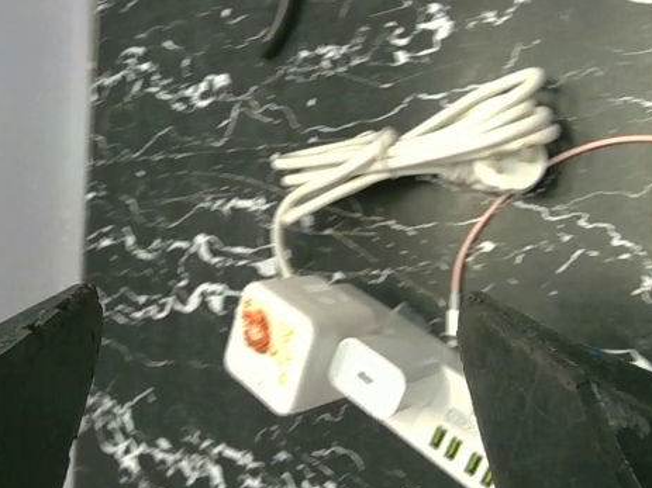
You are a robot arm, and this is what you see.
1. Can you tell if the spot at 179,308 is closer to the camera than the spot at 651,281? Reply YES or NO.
NO
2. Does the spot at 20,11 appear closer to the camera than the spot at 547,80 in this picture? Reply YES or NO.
NO
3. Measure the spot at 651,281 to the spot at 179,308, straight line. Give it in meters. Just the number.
0.349
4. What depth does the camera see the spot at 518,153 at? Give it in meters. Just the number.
0.310
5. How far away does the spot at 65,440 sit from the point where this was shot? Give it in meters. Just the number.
0.125
